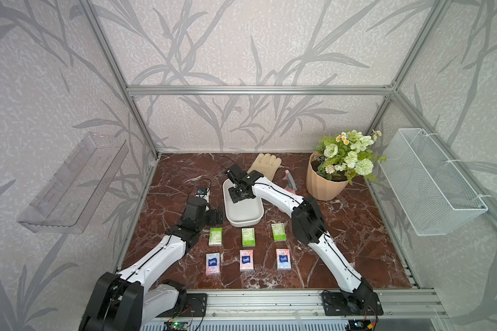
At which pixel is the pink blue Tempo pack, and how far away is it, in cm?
(213, 260), 82.2 cm
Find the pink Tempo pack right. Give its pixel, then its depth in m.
(246, 255), 0.836 m
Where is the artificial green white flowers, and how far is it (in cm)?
(331, 156), 86.0 cm
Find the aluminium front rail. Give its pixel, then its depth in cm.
(251, 305), 76.1 cm
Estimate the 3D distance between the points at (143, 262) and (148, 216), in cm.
53.2
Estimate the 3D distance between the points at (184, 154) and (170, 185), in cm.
22.6
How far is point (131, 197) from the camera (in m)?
1.03
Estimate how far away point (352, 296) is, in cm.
65.3
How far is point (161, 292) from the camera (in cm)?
59.1
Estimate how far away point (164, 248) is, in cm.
54.4
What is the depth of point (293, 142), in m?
1.23
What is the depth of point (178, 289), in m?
0.64
